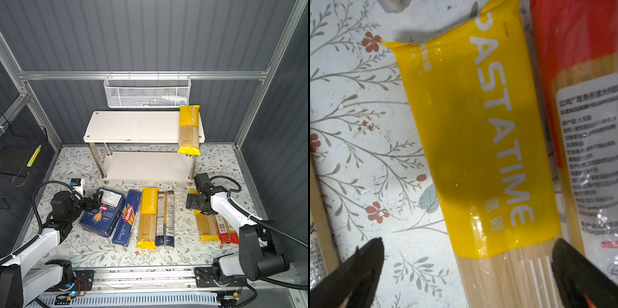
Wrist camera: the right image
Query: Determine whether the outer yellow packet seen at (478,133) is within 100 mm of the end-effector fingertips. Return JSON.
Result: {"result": true}
